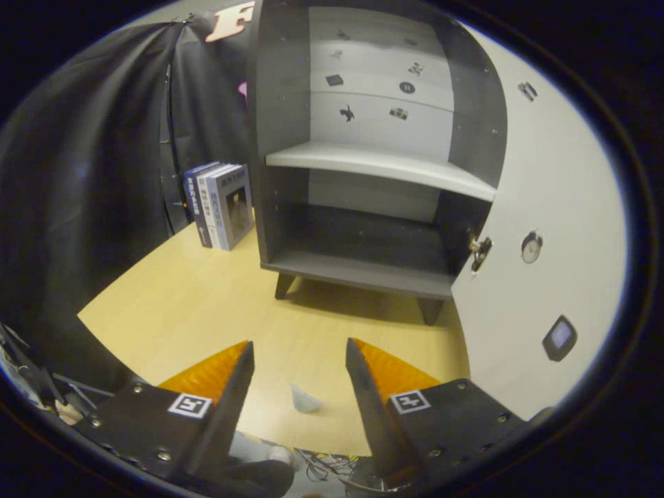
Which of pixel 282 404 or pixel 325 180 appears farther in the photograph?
pixel 325 180

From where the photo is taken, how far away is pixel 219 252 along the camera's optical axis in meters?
0.545

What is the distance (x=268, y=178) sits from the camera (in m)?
0.303

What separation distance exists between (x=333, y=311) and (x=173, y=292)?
1.159ft

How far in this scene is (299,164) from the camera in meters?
0.280

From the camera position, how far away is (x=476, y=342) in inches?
8.63

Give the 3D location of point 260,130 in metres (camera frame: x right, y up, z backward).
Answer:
(-0.088, 0.183, -0.252)

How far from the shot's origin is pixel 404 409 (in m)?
0.060

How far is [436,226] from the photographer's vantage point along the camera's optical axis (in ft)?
1.690

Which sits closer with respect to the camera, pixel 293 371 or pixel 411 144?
pixel 293 371

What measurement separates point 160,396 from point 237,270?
474 millimetres

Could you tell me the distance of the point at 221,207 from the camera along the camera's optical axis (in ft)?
1.645

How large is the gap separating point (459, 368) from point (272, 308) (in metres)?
0.393

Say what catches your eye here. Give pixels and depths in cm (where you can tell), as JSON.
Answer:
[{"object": "small pale scrap", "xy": [303, 399]}, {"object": "desk", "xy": [186, 305], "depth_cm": 38.2}, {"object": "cabinet", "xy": [365, 207], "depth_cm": 56.3}]

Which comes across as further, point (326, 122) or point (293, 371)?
point (326, 122)

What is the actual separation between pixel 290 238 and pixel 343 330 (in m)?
0.220

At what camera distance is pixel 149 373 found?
0.234 m

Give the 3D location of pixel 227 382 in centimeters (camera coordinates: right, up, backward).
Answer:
(-4.7, -7.2, -8.0)
